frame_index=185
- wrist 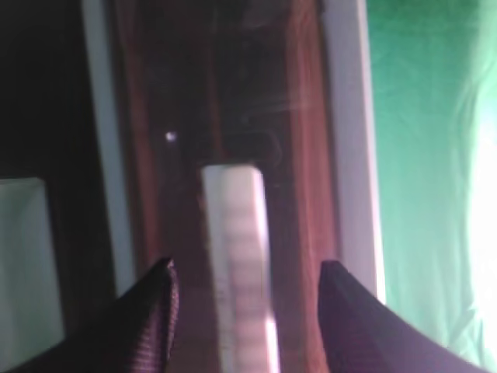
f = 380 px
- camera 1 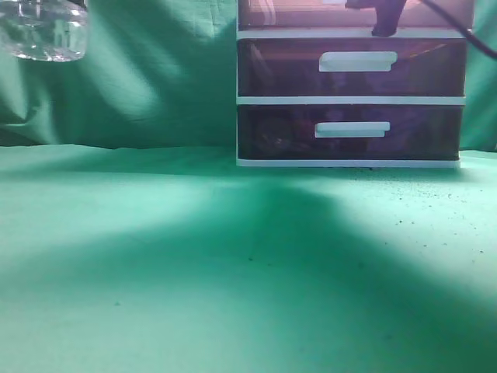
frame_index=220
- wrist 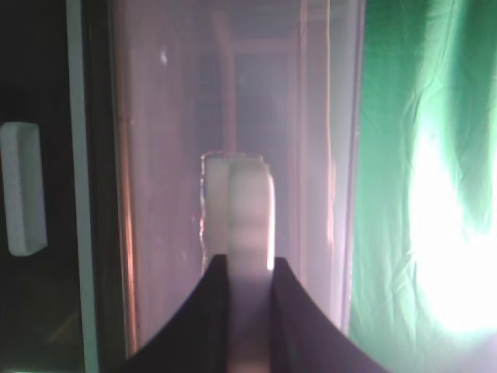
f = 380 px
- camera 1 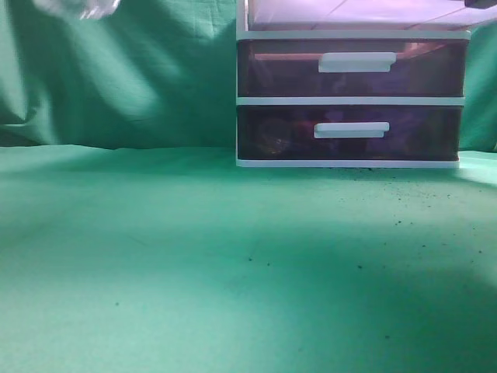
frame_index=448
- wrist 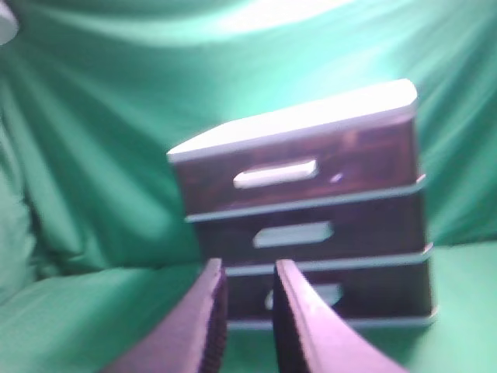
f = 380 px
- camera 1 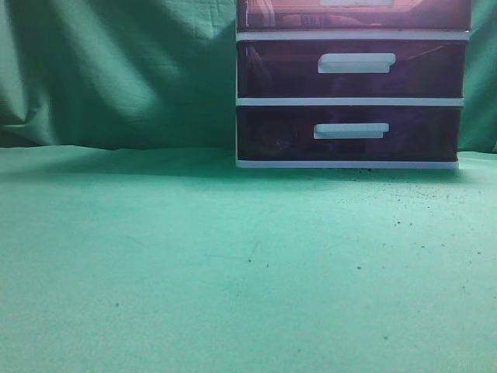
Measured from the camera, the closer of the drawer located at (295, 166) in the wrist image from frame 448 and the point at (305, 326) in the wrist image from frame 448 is the point at (305, 326) in the wrist image from frame 448.
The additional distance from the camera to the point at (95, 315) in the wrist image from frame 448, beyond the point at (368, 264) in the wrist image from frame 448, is 23.7cm.
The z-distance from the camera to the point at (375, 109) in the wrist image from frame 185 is 35.9cm.
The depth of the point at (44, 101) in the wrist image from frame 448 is 83.2cm.
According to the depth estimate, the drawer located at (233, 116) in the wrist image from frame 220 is 30.6cm from the camera.
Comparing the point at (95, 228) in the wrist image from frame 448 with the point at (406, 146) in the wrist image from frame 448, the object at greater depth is the point at (95, 228) in the wrist image from frame 448.
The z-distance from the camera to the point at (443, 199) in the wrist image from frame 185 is 35.9cm.
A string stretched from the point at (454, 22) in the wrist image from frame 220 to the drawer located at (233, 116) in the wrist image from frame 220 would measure 34.9cm.
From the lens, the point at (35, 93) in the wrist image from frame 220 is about 29.6cm away.
